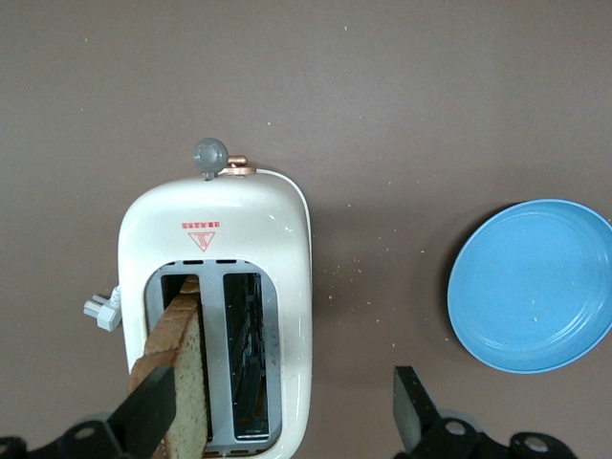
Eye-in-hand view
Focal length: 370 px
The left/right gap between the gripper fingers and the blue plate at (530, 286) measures 10 inches right.
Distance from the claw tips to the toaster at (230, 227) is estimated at 4 inches.
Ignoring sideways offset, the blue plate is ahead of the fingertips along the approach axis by 10 inches.
